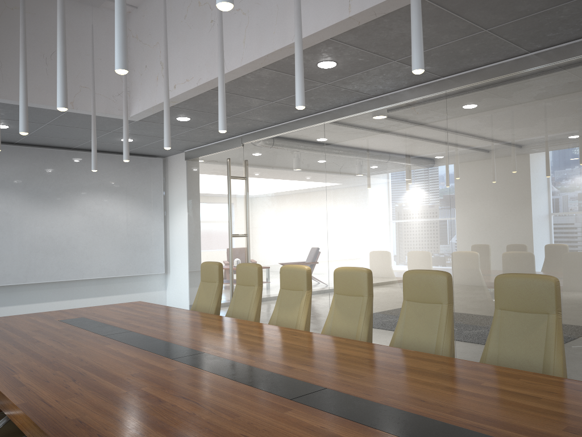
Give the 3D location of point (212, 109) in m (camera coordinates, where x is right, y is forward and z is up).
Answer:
(-1.09, 7.06, 1.52)

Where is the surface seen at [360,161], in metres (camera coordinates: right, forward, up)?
(0.95, 6.87, 0.78)

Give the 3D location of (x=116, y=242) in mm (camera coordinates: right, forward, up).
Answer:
(-3511, 10158, -475)

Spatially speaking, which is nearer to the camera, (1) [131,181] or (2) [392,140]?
(2) [392,140]

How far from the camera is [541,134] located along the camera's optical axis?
16.7ft

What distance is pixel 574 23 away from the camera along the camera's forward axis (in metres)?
4.42

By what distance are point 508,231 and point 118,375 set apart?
414 cm

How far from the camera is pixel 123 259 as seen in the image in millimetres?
10230

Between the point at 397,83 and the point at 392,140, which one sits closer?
the point at 397,83

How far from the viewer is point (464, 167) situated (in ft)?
18.8

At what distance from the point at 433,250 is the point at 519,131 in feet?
5.40

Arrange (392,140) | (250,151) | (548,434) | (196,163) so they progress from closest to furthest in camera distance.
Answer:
(548,434) < (392,140) < (250,151) < (196,163)

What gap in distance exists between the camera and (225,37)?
18.0 feet

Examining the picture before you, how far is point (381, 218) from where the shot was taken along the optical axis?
6610 mm

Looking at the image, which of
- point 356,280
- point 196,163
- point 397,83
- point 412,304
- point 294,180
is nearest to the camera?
point 412,304

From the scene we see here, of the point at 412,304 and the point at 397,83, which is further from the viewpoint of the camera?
the point at 397,83

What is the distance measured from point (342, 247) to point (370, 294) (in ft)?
8.56

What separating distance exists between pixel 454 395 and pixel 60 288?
8.81 m

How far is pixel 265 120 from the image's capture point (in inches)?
309

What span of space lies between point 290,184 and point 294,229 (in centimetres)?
70

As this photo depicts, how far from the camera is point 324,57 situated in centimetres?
511

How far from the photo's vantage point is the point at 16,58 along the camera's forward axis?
6.34m

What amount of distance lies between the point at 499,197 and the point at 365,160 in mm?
1952
